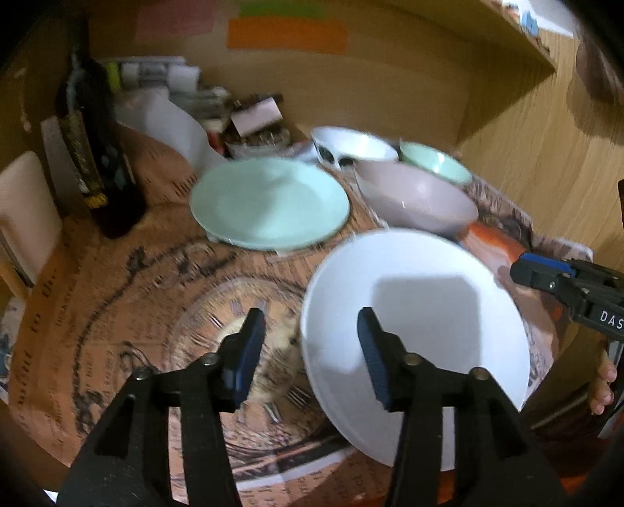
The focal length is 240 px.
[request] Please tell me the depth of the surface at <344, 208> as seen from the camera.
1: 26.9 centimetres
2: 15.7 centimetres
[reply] 1: 26.9 centimetres
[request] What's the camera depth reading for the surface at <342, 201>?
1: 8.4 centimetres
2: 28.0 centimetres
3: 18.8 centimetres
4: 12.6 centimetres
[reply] 2: 28.0 centimetres
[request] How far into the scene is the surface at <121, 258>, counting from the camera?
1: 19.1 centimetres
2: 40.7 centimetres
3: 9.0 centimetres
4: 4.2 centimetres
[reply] 1: 19.1 centimetres
